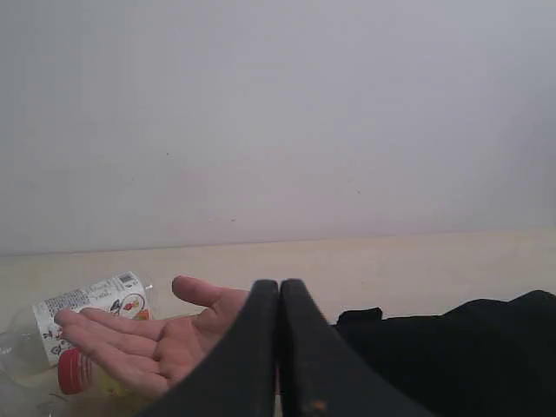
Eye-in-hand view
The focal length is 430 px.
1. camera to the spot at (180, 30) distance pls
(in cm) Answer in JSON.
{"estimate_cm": 61.4}
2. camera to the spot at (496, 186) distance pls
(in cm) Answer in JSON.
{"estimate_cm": 68.9}
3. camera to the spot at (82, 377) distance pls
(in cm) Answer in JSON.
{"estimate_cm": 40.2}
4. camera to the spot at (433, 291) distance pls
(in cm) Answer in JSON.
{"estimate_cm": 55.9}
